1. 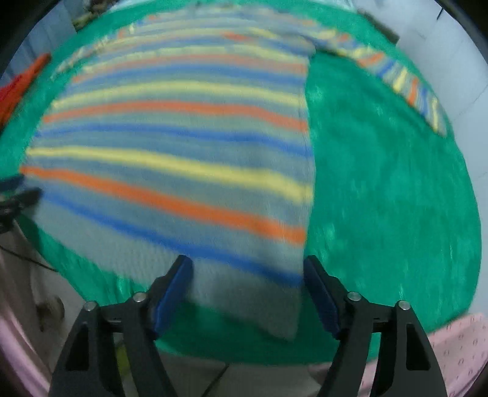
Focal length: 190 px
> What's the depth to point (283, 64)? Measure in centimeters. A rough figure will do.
Approx. 15 centimeters.
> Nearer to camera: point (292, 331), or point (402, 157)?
Point (292, 331).
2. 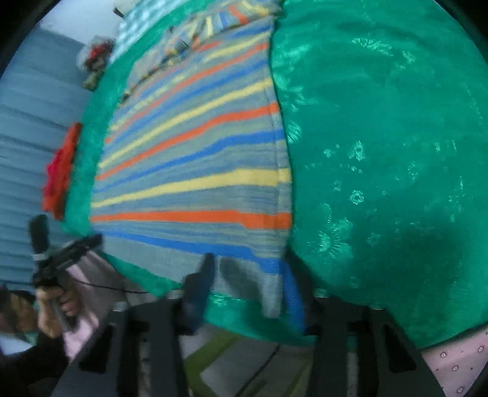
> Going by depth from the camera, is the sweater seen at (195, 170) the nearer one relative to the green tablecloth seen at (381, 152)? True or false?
False.
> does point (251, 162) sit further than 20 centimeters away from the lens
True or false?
False.
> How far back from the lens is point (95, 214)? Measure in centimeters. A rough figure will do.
Approx. 24 centimeters.
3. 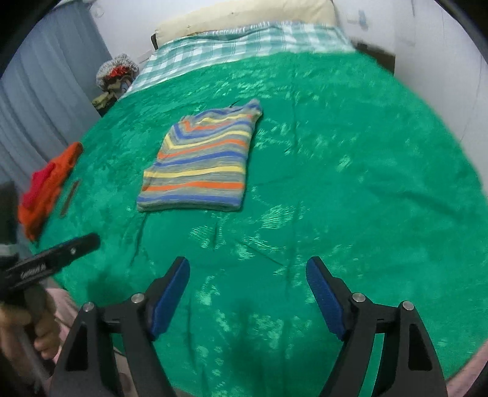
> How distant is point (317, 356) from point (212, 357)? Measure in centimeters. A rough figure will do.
Approx. 11 centimeters.
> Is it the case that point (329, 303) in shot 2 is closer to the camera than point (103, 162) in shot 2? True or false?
True.
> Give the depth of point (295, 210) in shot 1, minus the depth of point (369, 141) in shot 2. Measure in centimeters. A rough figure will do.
3 centimeters.
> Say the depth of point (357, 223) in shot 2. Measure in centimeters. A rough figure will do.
Approx. 8 centimeters.
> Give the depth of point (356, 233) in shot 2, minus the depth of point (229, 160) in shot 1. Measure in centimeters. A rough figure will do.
-3 centimeters.
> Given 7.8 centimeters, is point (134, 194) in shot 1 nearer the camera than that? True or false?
False.
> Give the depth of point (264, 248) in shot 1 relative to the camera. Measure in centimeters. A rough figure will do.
Approx. 10 centimeters.
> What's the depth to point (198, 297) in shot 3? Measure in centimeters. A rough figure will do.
Approx. 19 centimeters.
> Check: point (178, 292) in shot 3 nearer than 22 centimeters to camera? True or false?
True.
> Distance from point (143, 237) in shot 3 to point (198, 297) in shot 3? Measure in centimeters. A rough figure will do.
Approx. 13 centimeters.
